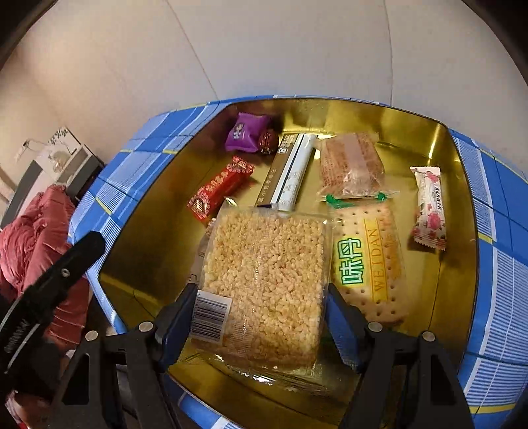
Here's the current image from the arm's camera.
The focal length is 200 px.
<question>Should someone behind the camera, looking the same way, grab the pink rose-printed packet @ (429, 228) with their left or right hand if they want to reach across their body?</question>
<answer>left</answer>
<question>Consider two statements: the small red packet @ (211, 194) is to the right of the pink rose-printed packet @ (429, 228), and the small red packet @ (211, 194) is to the left of the pink rose-printed packet @ (429, 228). Which statement fails, the first claim or the second claim?</question>
<answer>the first claim</answer>
